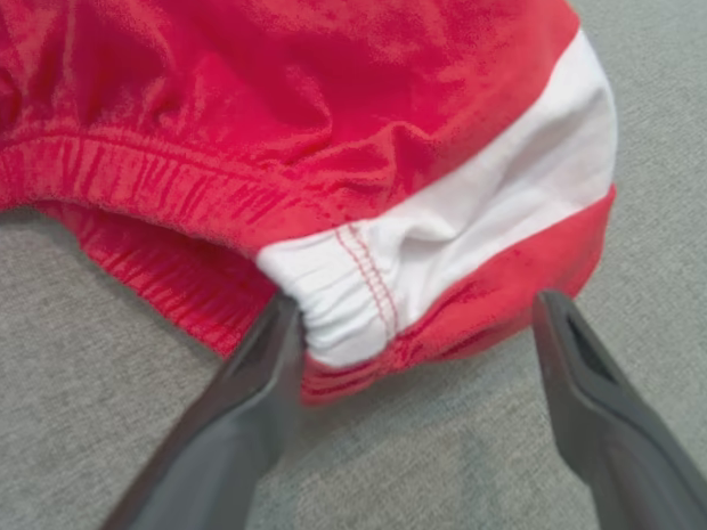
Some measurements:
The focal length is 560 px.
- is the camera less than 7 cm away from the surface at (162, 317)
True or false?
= false
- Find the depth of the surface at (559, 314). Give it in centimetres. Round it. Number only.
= 9
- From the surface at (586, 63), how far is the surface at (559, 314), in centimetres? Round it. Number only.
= 5
